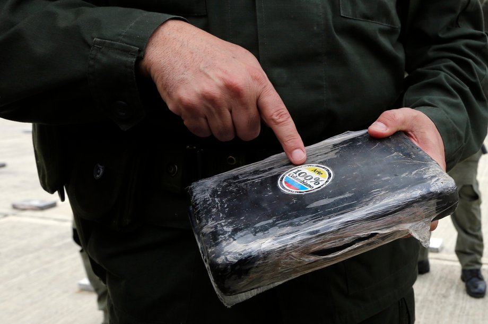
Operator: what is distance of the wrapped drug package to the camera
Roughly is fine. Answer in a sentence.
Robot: The wrapped drug package has a depth from the camera of 594 mm.
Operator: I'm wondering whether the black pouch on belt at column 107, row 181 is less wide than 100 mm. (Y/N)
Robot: Y
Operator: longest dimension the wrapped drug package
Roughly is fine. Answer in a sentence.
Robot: The span of the wrapped drug package along its longest direction is 203 mm.
